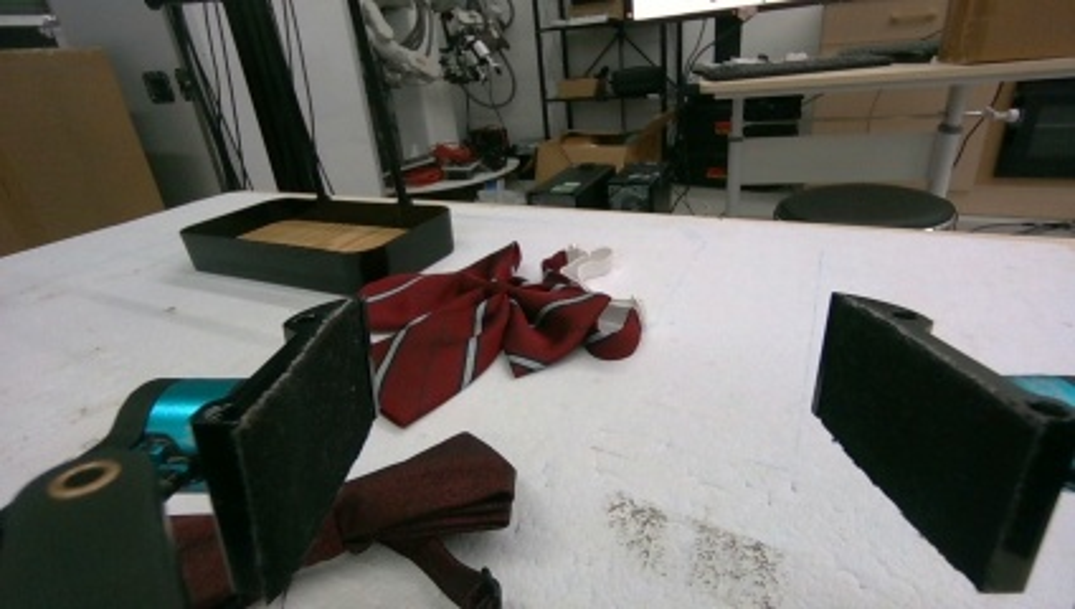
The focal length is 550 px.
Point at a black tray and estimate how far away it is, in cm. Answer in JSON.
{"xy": [302, 267], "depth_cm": 35.2}
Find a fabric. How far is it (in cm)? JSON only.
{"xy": [467, 313], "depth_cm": 28.2}
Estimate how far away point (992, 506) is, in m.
0.063
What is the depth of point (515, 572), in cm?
15.4
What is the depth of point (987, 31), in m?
1.132
